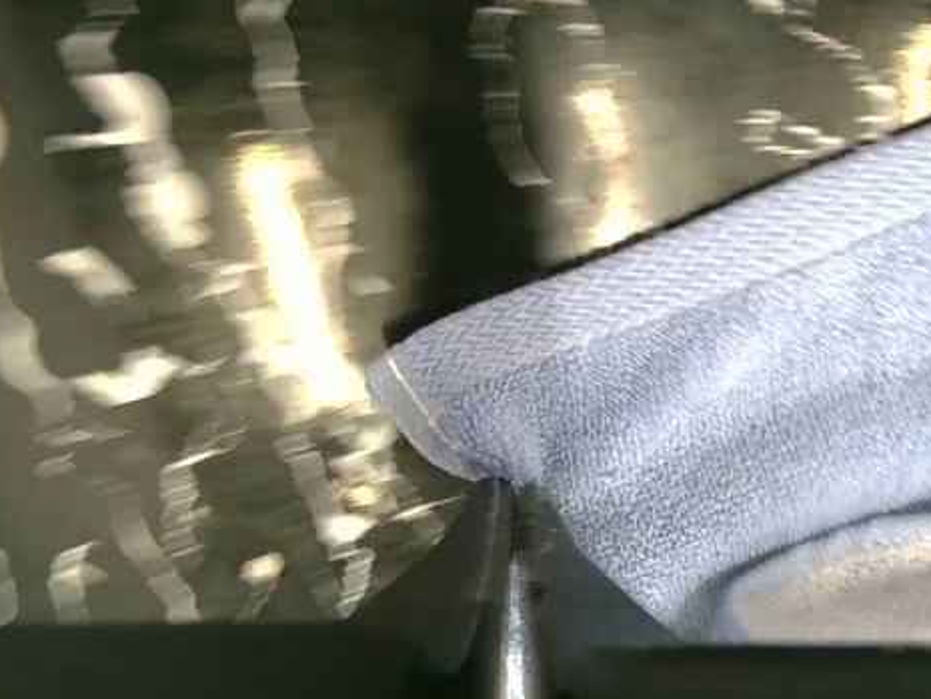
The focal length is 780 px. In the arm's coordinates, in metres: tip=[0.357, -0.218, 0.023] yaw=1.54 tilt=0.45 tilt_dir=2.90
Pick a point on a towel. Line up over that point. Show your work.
Towel: pixel (845, 361)
Going straight down, the gripper lands at: (513, 482)
Offset right in the image ~ 0.064 m
Offset up in the image ~ 0.026 m
Image right, in the arm's axes = (cos(yaw), sin(yaw)) = (cos(1.54), sin(1.54)) = (0.031, 1.000)
Image up, in the arm's axes = (-sin(yaw), cos(yaw)) = (-1.000, 0.031)
Move = offset right * image right + offset up * image up = 0.064 * (0.031, 1.000) + 0.026 * (-1.000, 0.031) = (-0.024, 0.065) m
Target = tip + move = (0.357, -0.218) + (-0.024, 0.065) = (0.333, -0.153) m
Length of the move = sqrt((-0.024)**2 + 0.065**2) = 0.069 m
Lined up before the move (within 0.02 m)? 0.069 >= 0.02, so no
